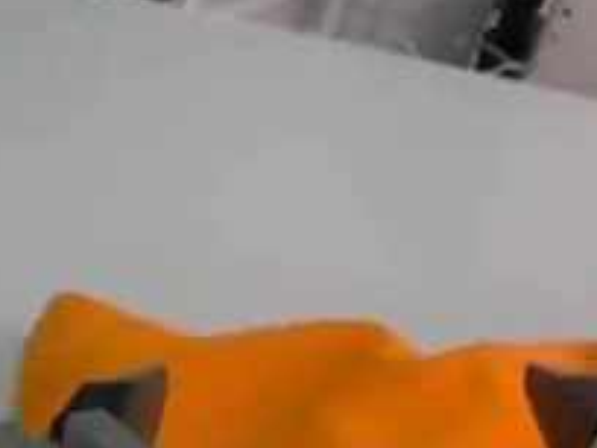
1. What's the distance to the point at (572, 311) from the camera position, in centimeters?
It's roughly 45.3 cm from the lens.
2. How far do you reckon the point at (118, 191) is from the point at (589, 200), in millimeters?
Just about 295 mm.
